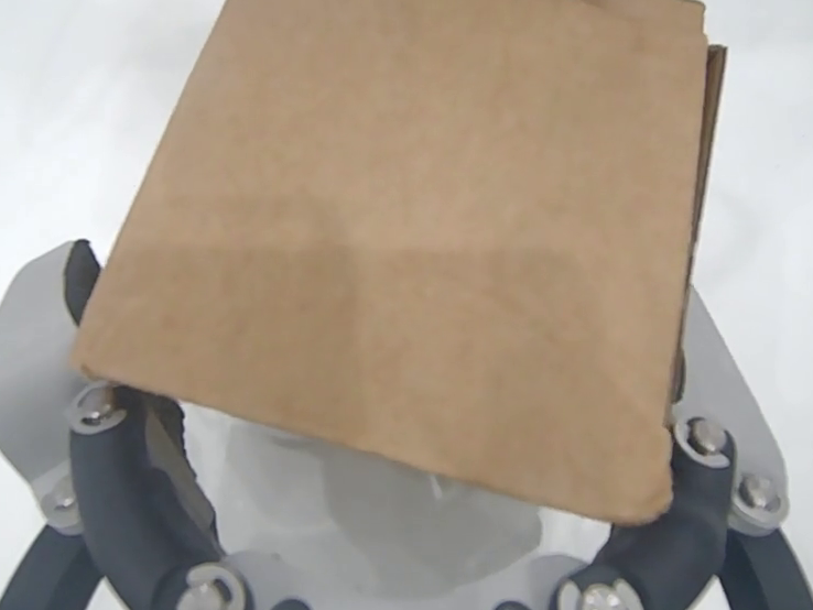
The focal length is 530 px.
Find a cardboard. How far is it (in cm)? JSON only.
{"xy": [412, 220], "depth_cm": 7.5}
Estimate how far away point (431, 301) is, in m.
0.072
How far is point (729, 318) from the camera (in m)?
0.157
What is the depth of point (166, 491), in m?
0.072
